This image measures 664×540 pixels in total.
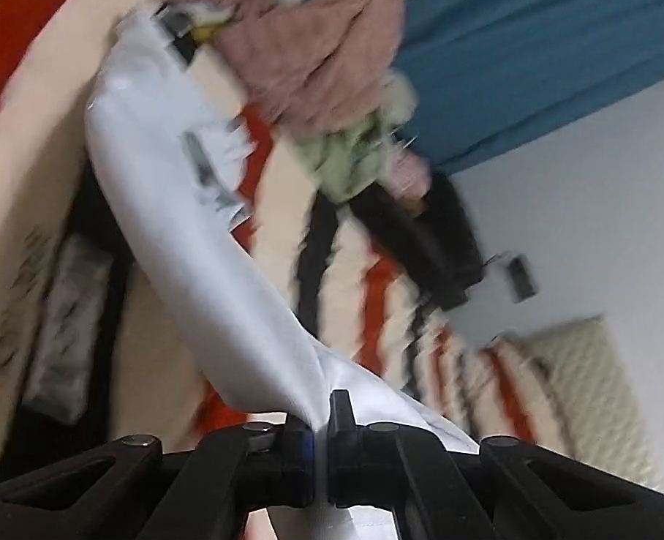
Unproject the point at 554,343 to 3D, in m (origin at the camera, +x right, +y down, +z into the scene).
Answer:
(0.658, 0.217, 1.508)

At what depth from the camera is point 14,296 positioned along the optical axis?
290 millimetres

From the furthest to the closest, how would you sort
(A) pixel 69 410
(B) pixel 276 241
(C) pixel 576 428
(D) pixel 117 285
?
1. (C) pixel 576 428
2. (B) pixel 276 241
3. (D) pixel 117 285
4. (A) pixel 69 410

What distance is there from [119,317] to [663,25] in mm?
2398

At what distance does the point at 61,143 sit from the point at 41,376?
0.572ft

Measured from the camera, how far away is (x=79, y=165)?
368mm

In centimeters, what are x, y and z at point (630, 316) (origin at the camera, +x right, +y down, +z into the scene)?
(100.1, 15.6, 162.6)

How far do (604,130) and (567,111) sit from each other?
0.18m

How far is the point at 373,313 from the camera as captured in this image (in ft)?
2.39

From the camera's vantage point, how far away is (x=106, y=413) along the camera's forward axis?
1.016 ft

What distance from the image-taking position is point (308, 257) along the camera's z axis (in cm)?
62.1

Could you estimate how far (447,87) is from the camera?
2.05 metres

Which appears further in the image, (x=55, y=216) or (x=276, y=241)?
(x=276, y=241)

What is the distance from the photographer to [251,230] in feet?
1.73

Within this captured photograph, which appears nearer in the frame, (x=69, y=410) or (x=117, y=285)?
(x=69, y=410)

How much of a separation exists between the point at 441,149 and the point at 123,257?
203.2 cm

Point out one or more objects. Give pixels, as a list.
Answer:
- white garment [199, 231]

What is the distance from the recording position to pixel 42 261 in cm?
31.5
